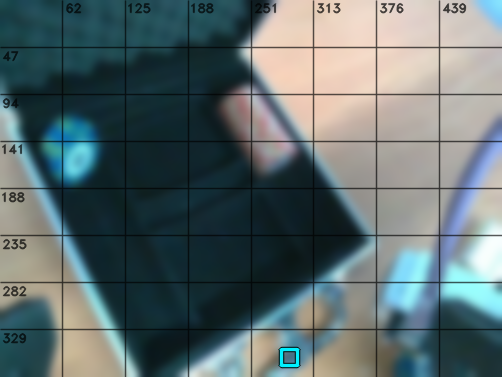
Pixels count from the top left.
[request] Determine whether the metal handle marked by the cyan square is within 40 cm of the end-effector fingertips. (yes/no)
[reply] yes
